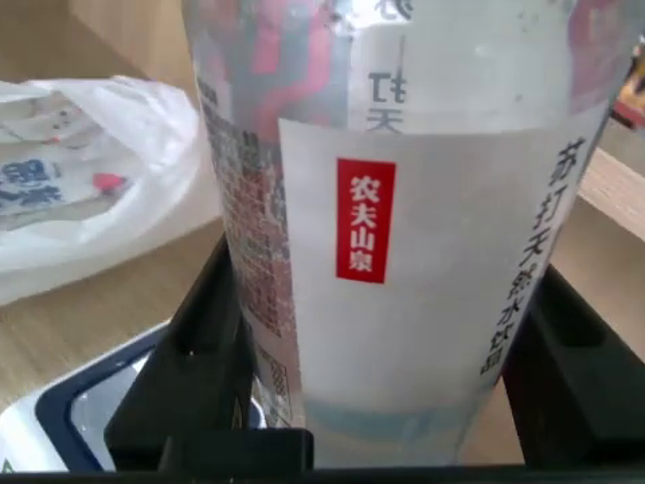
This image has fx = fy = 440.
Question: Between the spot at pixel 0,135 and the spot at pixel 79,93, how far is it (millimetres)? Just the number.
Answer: 77

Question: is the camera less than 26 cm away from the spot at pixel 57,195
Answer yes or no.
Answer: No.

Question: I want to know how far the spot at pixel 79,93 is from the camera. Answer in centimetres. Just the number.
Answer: 41.0

